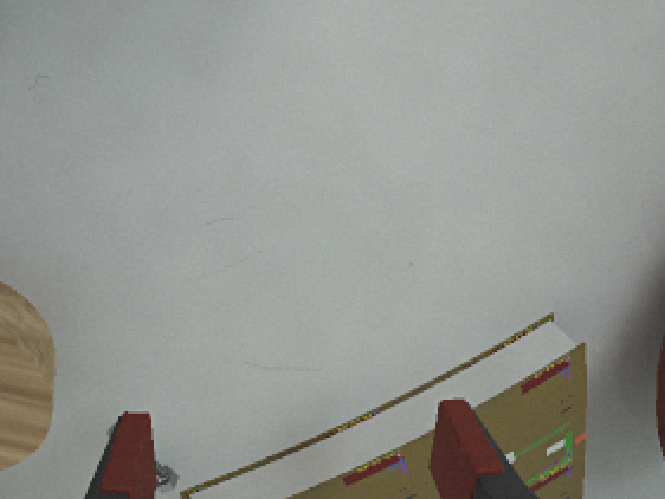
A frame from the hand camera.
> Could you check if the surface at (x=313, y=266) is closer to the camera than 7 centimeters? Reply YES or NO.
NO
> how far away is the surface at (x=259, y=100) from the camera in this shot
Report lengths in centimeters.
14.0 centimeters
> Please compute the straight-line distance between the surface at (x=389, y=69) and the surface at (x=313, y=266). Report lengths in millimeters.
55 millimeters
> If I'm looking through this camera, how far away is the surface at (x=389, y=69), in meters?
0.148 meters
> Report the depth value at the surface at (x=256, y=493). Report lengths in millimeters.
185 millimeters
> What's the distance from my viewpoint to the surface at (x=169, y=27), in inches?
4.9 inches
